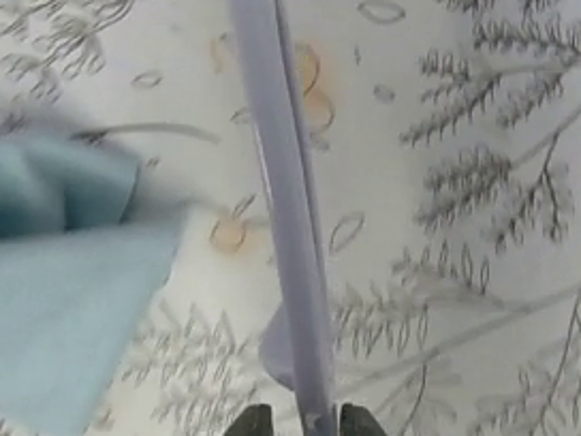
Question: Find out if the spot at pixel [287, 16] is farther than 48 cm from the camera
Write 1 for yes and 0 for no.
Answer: 0

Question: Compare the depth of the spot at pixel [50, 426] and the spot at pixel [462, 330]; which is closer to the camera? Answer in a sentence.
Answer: The nearer one is the spot at pixel [462, 330].

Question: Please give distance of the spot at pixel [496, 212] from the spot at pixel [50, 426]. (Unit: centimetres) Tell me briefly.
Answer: Estimated: 13.7 cm.

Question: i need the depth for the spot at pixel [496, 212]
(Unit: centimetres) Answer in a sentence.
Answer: Its depth is about 19.5 cm.

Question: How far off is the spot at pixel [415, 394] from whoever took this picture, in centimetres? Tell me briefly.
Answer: 20.9 cm, roughly.

